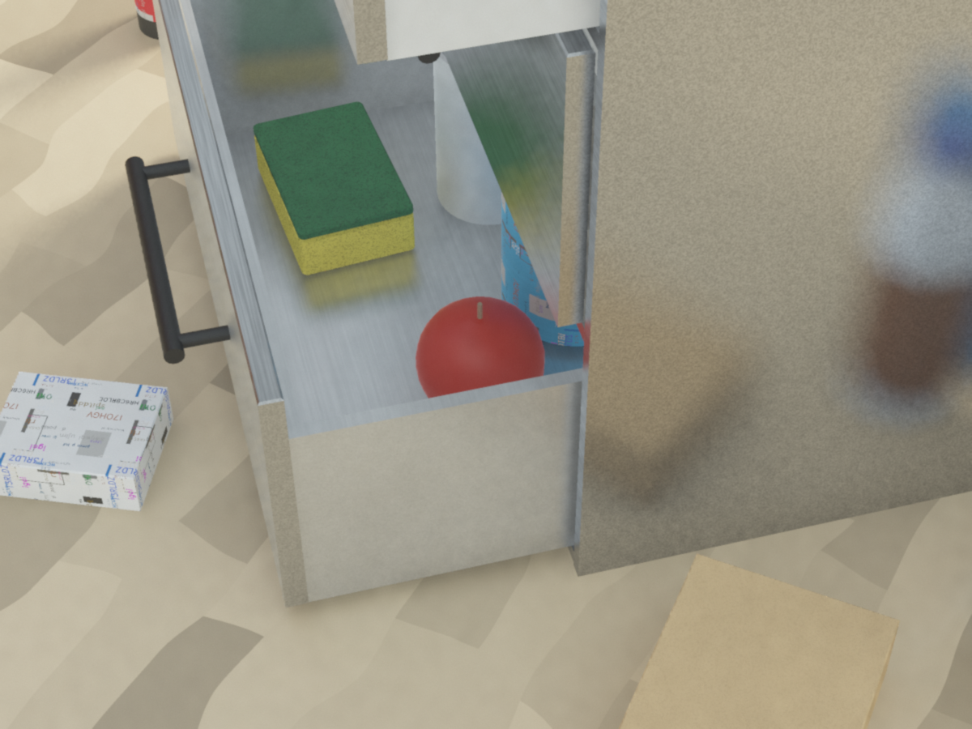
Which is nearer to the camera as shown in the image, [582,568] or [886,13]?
[886,13]

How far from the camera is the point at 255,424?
87.4 cm

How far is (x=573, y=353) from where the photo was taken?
3.461 feet

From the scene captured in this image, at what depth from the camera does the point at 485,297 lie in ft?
3.286

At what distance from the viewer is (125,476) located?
971mm

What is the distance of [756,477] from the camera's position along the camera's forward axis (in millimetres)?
938

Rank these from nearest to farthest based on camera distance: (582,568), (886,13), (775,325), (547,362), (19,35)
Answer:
(886,13) → (775,325) → (582,568) → (547,362) → (19,35)

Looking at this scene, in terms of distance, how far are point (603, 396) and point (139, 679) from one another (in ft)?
0.892

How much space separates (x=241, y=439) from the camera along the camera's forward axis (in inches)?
40.38

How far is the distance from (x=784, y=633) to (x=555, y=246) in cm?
22.2

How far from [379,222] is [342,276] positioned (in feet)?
0.131

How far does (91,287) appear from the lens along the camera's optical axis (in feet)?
3.644

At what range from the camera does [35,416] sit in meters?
1.001

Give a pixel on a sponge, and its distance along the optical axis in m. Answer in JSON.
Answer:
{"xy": [334, 188], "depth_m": 1.102}

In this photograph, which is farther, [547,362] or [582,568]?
[547,362]

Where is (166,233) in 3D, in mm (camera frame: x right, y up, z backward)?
(-198, 81, -1144)

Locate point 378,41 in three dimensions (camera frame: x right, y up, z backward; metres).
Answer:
(-0.041, 0.123, -0.702)

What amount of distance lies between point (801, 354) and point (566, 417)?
11.6 centimetres
